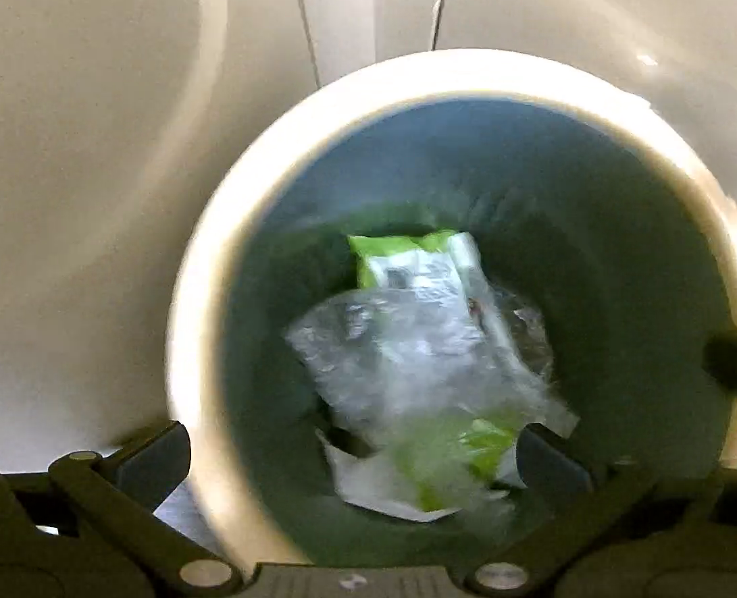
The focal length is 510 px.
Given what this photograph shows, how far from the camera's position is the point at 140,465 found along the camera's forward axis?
0.105m

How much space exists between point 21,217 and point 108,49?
0.211 feet

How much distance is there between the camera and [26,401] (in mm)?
176

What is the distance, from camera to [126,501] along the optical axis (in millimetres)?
75

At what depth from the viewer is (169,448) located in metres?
0.119

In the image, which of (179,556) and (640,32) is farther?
(640,32)

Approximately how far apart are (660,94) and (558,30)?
2.78 inches

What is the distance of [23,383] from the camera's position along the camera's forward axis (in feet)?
0.562

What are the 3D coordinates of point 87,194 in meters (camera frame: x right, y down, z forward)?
(-0.107, -0.040, 0.169)

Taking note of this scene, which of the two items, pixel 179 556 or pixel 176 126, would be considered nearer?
pixel 179 556

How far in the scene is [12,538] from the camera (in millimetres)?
55

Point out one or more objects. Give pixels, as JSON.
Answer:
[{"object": "clear plastic bag", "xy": [426, 355]}, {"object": "bin", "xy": [210, 287]}]

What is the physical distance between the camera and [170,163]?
213mm

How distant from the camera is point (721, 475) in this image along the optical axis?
0.077m

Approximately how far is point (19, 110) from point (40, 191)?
0.033 metres

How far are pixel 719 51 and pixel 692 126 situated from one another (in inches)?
2.65

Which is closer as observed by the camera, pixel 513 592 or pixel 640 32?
pixel 513 592

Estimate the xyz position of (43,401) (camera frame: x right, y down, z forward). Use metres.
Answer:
(-0.144, 0.045, 0.188)
